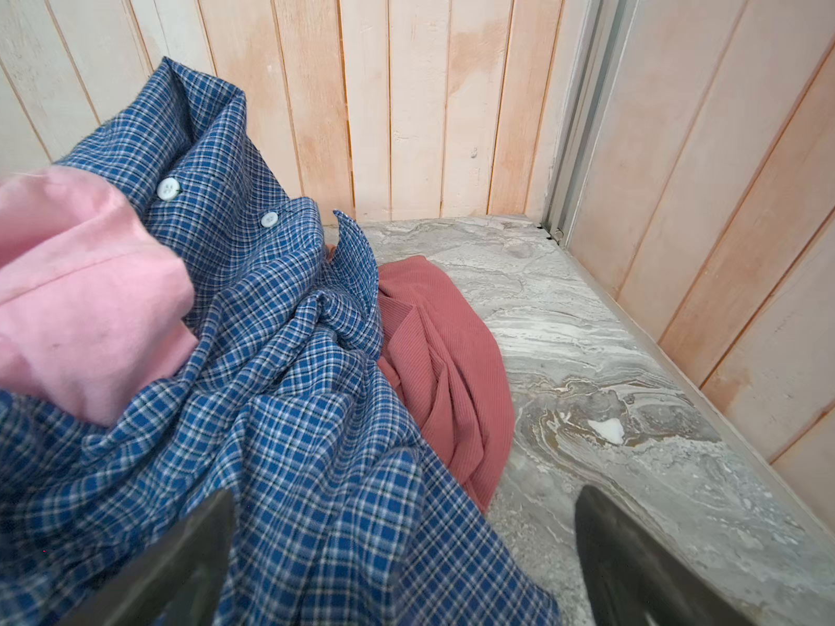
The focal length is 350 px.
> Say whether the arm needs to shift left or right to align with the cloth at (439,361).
right
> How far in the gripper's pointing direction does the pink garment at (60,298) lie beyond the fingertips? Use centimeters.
4.1cm
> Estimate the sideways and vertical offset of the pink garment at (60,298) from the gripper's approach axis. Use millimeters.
left by 110mm, up by 39mm
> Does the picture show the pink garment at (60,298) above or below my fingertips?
above
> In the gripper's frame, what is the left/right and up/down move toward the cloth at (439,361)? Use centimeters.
right by 2.3cm, down by 4.3cm
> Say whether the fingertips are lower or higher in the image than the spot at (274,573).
higher
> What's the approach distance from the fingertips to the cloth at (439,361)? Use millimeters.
123mm
